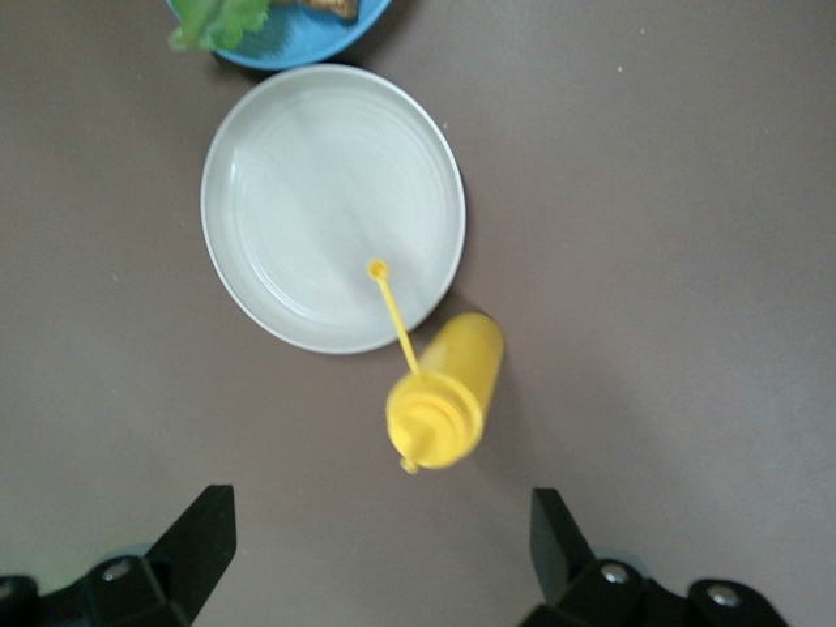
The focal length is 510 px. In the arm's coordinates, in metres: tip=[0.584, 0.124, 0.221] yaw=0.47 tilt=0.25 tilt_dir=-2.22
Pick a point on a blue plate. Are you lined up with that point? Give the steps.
Blue plate: at (297, 35)
Where the gripper would land: (431, 410)
Gap right in the picture ≈ -0.119 m
Gap up in the picture ≈ 0.206 m
Picture right, in the arm's axes = (cos(yaw), sin(yaw)) = (cos(0.47), sin(0.47)) = (0.892, 0.453)
Picture up, in the arm's axes = (-sin(yaw), cos(yaw)) = (-0.453, 0.892)
Move = gap right × picture right + gap up × picture up = -0.119 × (0.892, 0.453) + 0.206 × (-0.453, 0.892) = (-0.199, 0.130) m
New position = tip + move = (0.584, 0.124) + (-0.199, 0.130) = (0.385, 0.254) m
Distance to move = √((-0.199)² + 0.130²) = 0.238 m
Lined up (within 0.02 m)? 0.238 ≥ 0.02, so no
